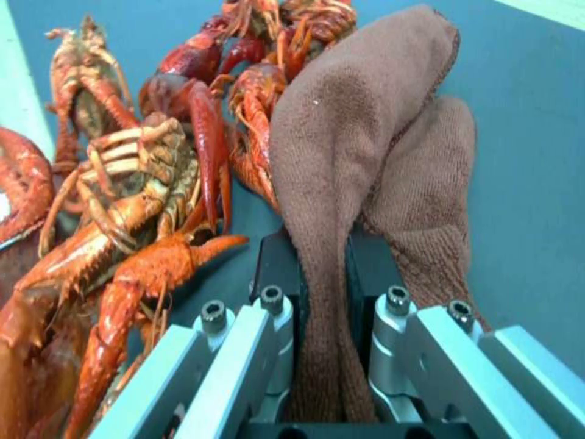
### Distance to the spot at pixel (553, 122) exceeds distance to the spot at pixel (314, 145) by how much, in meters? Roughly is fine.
0.06 m

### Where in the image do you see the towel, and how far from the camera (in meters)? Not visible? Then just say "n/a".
(359, 139), 0.13 m

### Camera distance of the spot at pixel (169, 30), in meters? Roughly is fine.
0.25 m

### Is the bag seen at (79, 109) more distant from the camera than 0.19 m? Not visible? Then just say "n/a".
n/a

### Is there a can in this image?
no

